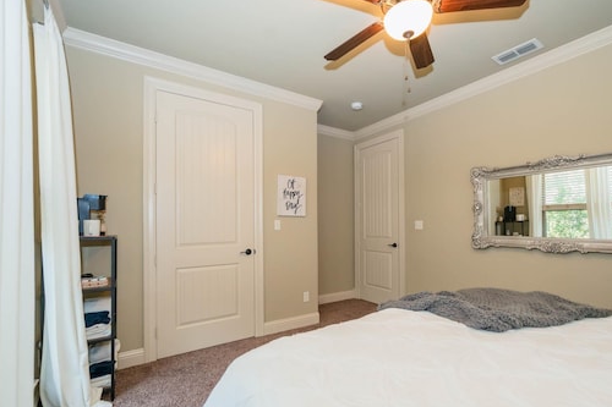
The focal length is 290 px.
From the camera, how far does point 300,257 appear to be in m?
3.26

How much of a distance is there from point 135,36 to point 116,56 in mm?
276

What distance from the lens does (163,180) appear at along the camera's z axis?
2.60 m

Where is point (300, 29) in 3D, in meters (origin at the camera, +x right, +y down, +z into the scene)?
(-0.03, -1.29, 2.23)

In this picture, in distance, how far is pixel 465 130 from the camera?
119 inches

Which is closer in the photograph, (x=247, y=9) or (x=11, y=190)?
(x=11, y=190)

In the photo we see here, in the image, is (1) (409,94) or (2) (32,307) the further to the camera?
(1) (409,94)

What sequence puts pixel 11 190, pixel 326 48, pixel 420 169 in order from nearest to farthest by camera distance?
1. pixel 11 190
2. pixel 326 48
3. pixel 420 169

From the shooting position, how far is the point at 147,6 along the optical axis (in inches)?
81.5

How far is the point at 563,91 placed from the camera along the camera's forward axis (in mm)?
2317

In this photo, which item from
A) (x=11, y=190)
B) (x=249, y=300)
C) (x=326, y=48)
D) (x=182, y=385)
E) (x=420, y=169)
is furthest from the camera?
(x=420, y=169)

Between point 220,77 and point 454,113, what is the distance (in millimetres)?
2478

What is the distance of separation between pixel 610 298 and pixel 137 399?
345cm

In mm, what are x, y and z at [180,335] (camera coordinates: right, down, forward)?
(-1100, 1184, 2563)

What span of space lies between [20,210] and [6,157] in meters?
0.19

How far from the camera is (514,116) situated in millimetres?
2628

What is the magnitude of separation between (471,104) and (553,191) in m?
1.20

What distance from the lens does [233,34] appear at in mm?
2319

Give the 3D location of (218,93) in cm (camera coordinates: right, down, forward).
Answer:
(-82, -104, 288)

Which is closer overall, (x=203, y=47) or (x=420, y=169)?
(x=203, y=47)

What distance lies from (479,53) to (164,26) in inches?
99.0

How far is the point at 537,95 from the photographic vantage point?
248 cm

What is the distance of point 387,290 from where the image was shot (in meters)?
3.80
